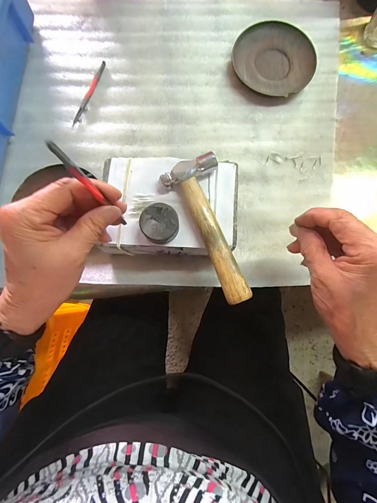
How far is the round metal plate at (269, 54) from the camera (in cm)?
36.9
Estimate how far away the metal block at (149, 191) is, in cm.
29.8
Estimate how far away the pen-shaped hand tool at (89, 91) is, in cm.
35.5
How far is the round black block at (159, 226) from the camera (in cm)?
26.1
